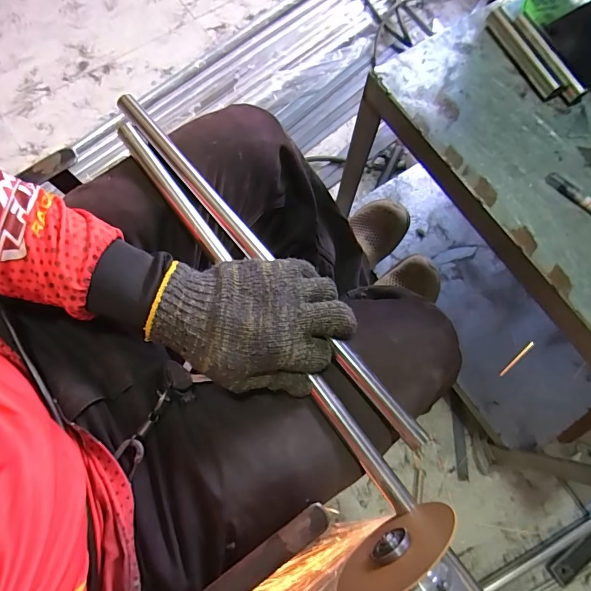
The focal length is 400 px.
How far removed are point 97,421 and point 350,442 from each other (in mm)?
207

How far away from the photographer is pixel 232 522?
31.7 centimetres

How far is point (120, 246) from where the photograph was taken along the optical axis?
1.046 feet

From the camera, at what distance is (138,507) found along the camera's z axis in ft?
1.032

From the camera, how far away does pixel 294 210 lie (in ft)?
1.651

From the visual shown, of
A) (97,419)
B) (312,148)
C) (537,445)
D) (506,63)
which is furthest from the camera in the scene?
(312,148)

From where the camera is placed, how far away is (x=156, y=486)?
0.322 metres

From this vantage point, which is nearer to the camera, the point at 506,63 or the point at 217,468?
the point at 217,468

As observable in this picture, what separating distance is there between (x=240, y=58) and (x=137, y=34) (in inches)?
12.45

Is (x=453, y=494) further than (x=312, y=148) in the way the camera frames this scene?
No

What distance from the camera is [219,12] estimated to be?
45.55 inches

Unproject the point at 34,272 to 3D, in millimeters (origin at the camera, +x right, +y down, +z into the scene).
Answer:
(-189, -17, 291)

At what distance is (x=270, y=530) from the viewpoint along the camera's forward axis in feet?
1.076

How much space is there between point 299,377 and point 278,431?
5.0cm

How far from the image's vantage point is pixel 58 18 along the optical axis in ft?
3.777

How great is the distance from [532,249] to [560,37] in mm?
282

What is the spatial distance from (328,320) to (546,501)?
0.851 m

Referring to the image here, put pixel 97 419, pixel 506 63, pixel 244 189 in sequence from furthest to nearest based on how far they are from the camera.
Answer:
pixel 506 63
pixel 244 189
pixel 97 419

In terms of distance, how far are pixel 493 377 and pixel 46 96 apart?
4.301ft

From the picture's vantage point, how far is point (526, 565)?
32.66 inches

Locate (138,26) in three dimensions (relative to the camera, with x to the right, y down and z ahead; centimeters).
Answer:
(-45.0, -77.2, 115.5)

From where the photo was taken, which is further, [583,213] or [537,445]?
[537,445]

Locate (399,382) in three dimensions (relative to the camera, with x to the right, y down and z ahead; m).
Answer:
(0.088, 0.075, 0.344)
